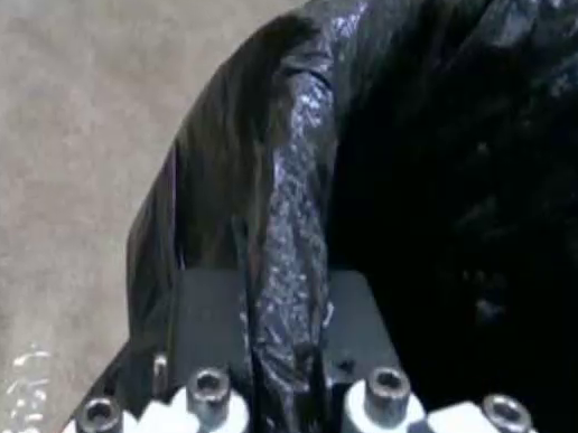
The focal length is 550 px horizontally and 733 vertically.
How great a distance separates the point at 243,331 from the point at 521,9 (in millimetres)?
137

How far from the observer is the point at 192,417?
7.7 centimetres

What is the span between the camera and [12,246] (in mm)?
595

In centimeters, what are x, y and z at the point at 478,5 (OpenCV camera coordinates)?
(5.7, -4.8, 18.0)

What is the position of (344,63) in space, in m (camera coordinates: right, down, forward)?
(0.012, -0.027, 0.132)

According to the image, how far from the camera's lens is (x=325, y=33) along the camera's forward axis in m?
0.130

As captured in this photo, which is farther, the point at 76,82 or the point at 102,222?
the point at 76,82

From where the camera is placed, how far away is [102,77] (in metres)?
0.864

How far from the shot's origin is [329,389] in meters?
0.087

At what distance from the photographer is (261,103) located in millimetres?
124

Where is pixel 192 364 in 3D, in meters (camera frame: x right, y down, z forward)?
(-0.016, 0.018, 0.087)

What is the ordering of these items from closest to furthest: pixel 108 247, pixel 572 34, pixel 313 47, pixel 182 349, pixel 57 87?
1. pixel 182 349
2. pixel 313 47
3. pixel 572 34
4. pixel 108 247
5. pixel 57 87

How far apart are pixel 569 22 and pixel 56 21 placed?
0.883 meters

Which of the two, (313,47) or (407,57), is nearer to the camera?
(313,47)

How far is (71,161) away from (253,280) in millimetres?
687

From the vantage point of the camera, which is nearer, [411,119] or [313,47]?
[313,47]

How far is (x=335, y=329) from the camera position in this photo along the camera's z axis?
99mm

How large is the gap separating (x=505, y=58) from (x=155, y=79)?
81.1 cm

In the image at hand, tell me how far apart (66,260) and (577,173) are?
1.810 feet

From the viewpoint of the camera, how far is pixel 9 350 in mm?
520

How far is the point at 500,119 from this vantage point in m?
0.199

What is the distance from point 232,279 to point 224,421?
3.1 cm

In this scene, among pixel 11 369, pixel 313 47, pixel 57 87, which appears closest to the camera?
pixel 313 47
